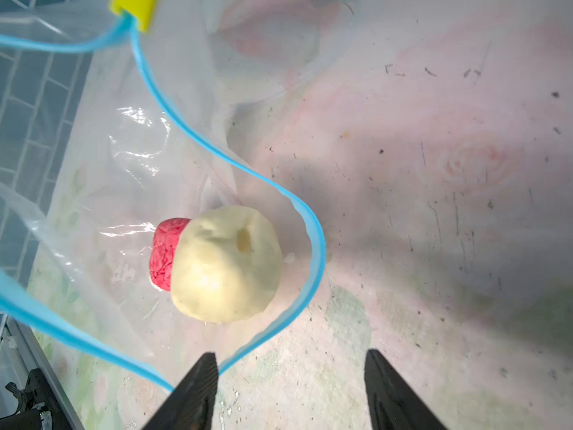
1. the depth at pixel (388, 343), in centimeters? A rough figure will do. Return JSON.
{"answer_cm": 16}
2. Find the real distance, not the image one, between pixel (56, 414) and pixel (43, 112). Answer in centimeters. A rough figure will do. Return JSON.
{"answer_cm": 52}
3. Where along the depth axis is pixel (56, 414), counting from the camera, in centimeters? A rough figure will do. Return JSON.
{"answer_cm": 34}
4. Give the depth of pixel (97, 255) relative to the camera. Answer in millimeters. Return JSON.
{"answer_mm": 370}
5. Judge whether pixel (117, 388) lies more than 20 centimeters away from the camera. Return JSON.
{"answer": true}
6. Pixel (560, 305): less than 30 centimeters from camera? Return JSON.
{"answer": true}
